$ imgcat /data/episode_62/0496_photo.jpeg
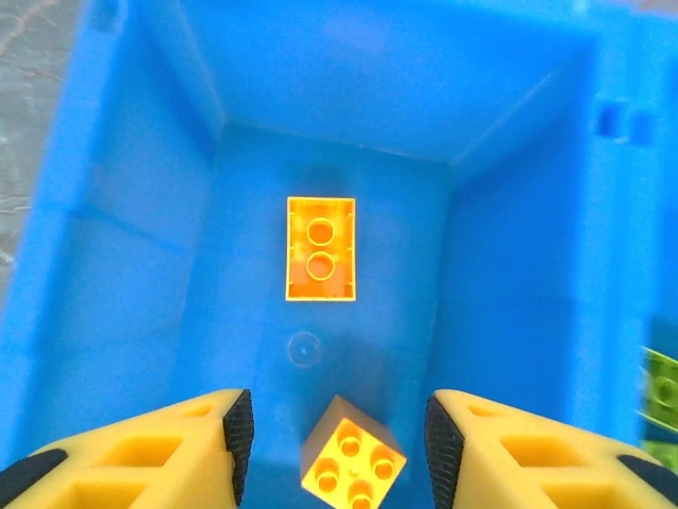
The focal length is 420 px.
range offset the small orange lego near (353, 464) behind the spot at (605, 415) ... 6.1 centimetres.
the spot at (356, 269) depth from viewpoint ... 21.5 centimetres.
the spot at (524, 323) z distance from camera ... 13.1 centimetres.
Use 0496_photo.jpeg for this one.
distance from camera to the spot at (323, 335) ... 21.0 centimetres.
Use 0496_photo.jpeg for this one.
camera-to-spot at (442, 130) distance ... 18.9 centimetres.
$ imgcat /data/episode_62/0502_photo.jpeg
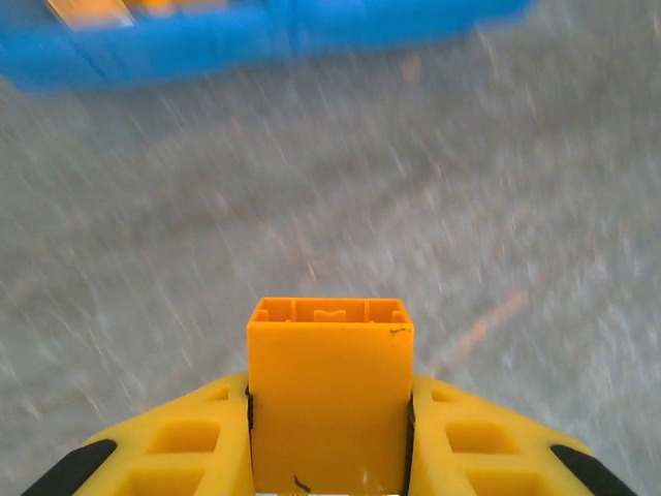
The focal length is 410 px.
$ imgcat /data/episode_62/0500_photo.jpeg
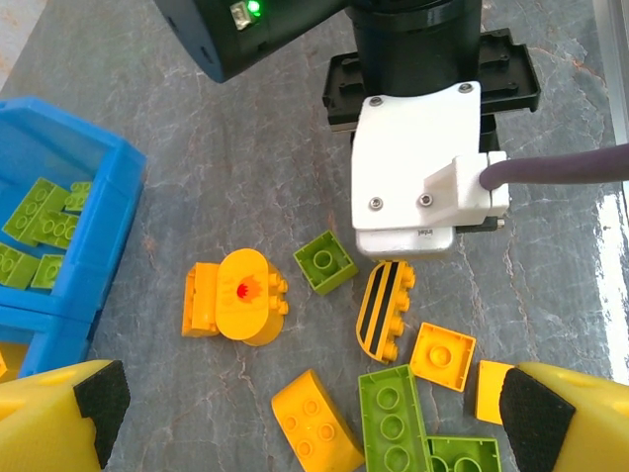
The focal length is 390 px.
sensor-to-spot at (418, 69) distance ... 16.7 centimetres.
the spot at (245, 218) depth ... 32.5 centimetres.
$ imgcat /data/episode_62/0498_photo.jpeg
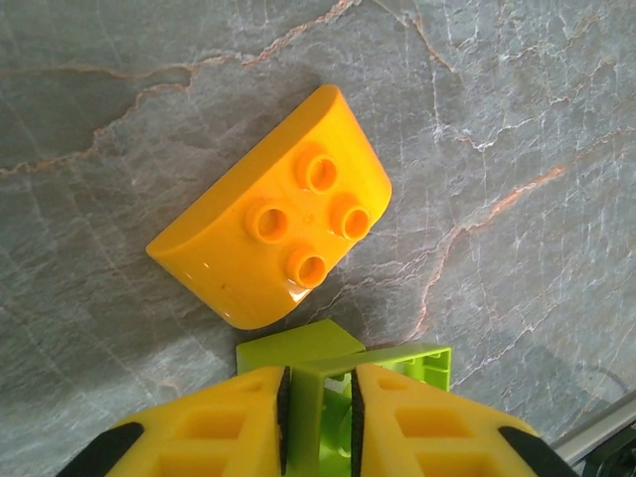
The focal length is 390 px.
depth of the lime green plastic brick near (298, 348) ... 11.1 centimetres.
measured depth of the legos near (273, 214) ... 8.7 centimetres.
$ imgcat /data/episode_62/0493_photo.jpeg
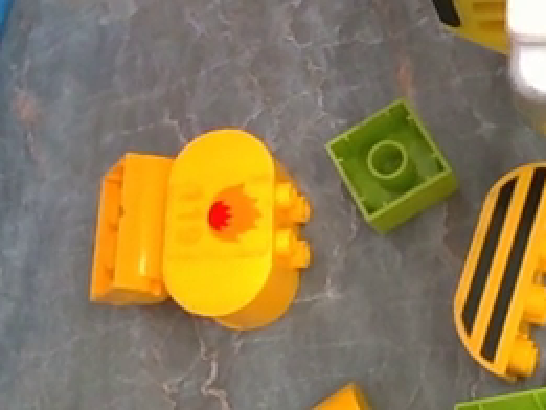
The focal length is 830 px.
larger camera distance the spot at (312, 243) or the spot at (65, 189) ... The spot at (65, 189).
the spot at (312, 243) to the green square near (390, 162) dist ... 4.2 centimetres.
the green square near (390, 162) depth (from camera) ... 27.9 centimetres.
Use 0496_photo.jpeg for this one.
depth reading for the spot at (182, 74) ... 15.3 centimetres.
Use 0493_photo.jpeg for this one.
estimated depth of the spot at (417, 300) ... 27.8 centimetres.
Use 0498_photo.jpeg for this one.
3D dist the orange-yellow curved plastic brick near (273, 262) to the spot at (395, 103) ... 6.6 centimetres.
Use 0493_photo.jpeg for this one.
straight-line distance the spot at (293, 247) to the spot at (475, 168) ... 6.8 centimetres.
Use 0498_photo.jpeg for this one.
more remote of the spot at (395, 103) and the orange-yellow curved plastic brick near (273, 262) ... The spot at (395, 103).
